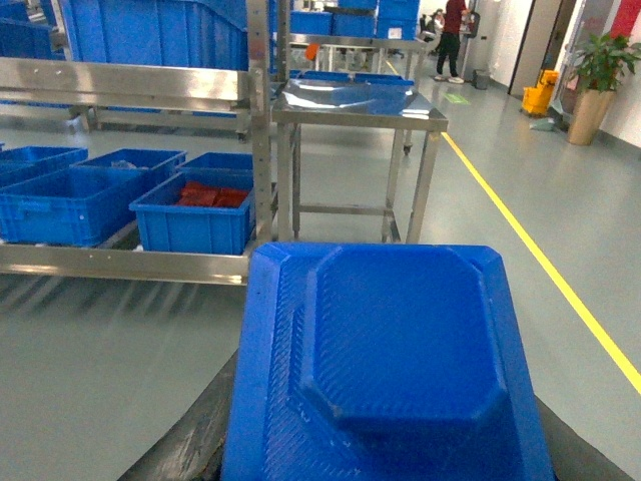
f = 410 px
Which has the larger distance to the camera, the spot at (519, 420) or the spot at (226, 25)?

The spot at (226, 25) is further.

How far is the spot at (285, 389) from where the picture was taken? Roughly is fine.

Its depth is about 64 millimetres.

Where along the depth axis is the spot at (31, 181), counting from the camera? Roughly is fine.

Estimated at 1412 millimetres.

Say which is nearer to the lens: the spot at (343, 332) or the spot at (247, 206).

The spot at (343, 332) is closest.

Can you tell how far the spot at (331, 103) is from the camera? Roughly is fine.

Its depth is about 1360 millimetres.

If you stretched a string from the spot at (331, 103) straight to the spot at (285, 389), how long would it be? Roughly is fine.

About 1395 millimetres.

